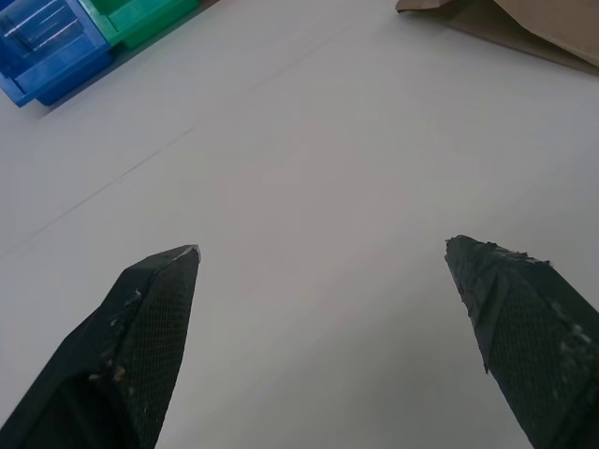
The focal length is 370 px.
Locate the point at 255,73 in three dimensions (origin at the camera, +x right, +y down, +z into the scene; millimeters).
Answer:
(-38, -129, 310)

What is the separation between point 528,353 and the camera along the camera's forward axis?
6.8 cm

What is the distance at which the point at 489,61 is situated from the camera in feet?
0.759

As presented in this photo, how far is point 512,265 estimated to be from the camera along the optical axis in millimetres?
74

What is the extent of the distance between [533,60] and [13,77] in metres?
0.491

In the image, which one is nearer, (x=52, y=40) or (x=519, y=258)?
(x=519, y=258)

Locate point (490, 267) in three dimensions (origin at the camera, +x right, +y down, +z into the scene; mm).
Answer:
(42, 9, 80)

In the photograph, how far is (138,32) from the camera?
1.259 feet

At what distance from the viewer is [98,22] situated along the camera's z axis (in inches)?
14.45

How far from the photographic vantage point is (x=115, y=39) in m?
0.371

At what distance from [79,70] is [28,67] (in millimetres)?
79

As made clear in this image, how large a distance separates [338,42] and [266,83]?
66mm

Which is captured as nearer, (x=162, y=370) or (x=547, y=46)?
(x=162, y=370)

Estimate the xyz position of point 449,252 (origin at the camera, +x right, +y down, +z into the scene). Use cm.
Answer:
(4.2, 0.7, 10.3)

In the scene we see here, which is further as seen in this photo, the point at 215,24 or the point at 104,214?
the point at 215,24

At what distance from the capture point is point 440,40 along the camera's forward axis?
0.840 feet

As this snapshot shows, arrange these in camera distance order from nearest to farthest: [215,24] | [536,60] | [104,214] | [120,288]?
[120,288], [536,60], [104,214], [215,24]

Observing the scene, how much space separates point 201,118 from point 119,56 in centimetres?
18.9

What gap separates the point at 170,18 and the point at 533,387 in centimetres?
44.8

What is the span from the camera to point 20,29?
0.416m

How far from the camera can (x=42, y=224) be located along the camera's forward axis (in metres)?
0.299

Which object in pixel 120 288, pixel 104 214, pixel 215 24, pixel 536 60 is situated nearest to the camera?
pixel 120 288

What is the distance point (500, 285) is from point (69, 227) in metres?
0.306
